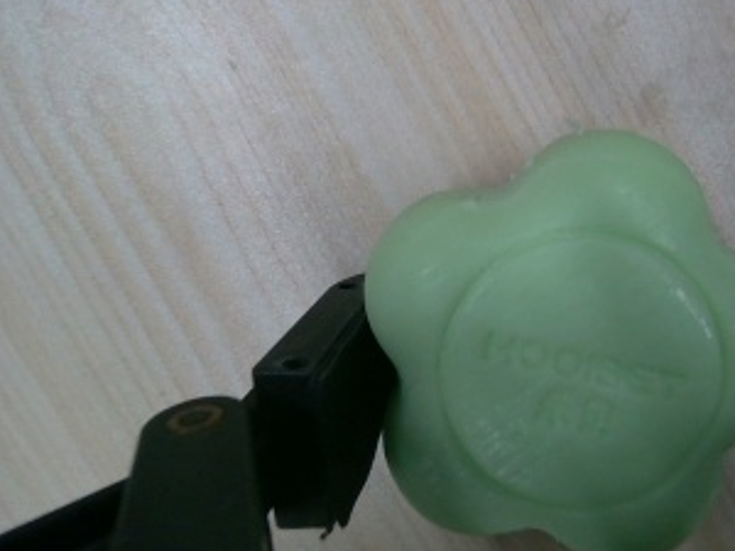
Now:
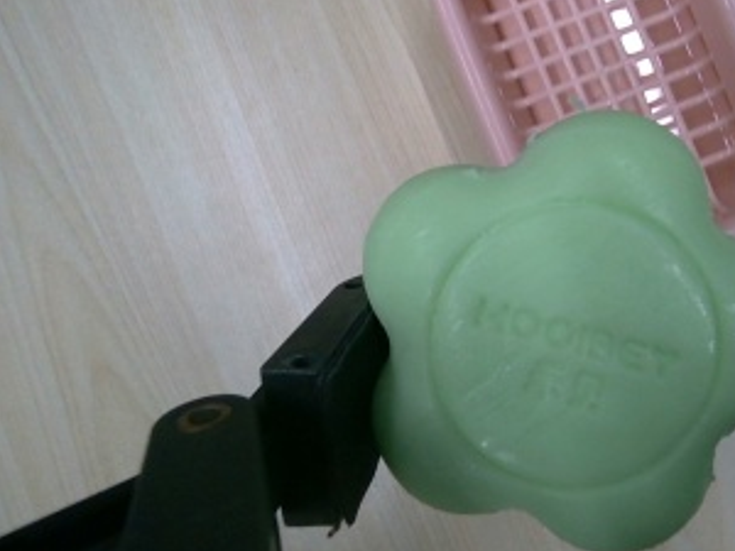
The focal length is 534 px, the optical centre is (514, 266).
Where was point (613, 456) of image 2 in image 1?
moved
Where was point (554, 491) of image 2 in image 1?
moved
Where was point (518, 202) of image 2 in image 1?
moved
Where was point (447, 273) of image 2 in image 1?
moved
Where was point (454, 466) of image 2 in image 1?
moved
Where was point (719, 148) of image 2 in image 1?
out of view
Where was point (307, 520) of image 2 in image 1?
on the gripper
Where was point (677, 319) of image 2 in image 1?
moved
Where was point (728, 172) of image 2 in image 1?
out of view
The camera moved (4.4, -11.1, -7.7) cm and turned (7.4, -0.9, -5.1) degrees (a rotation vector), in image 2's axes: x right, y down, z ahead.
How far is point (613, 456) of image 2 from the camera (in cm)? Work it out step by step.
Same point in image 1: it moved, so can't triangulate
Depth ≈ 7.0 cm
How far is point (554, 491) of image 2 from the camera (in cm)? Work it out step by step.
Same point in image 1: it moved, so can't triangulate
Depth ≈ 7.1 cm
